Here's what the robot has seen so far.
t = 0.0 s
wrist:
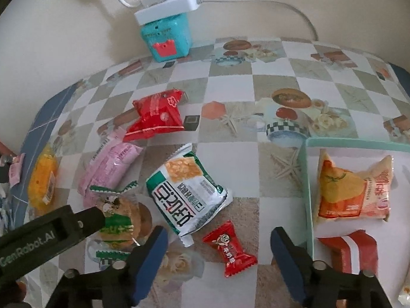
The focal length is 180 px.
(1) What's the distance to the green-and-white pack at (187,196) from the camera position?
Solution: 0.149 m from the camera.
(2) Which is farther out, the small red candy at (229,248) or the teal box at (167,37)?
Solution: The teal box is the farther one.
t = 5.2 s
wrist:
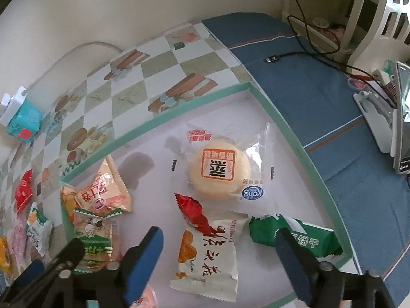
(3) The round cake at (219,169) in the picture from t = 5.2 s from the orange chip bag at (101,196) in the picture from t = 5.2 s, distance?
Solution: Around 0.129 m, point to point.
